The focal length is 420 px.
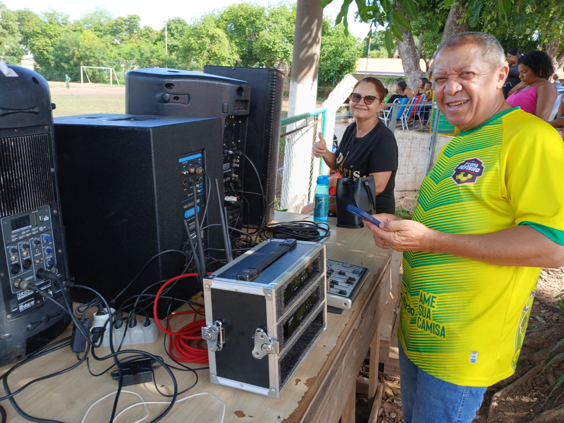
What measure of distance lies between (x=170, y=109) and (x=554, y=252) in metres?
1.26

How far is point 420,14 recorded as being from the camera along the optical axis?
12.1 metres

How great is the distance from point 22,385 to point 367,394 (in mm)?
2023

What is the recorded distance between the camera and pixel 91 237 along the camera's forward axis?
122cm

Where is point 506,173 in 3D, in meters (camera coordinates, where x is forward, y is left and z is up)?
(1.14, -0.61, 0.10)

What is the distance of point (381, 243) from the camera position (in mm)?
1455

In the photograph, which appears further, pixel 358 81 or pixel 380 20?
pixel 358 81

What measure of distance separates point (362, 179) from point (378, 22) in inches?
36.1

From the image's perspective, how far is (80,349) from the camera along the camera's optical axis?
104cm

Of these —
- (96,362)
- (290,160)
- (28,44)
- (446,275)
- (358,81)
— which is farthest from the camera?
(28,44)

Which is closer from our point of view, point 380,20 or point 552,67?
point 380,20

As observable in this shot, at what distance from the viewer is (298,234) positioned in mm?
1896

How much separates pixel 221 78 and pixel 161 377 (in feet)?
3.52

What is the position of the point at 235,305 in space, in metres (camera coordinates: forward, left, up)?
(0.88, 0.10, -0.20)

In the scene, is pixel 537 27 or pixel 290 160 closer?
pixel 290 160

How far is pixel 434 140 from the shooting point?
7812 mm

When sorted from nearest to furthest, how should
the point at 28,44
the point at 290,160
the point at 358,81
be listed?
the point at 358,81 → the point at 290,160 → the point at 28,44

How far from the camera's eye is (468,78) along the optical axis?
1.25 m

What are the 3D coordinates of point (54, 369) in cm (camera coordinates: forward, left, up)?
(100, 54, -37)

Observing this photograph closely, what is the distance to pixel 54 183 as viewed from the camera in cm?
103

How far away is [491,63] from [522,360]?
2348 millimetres

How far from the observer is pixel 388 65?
140 ft

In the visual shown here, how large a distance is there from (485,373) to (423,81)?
10971mm
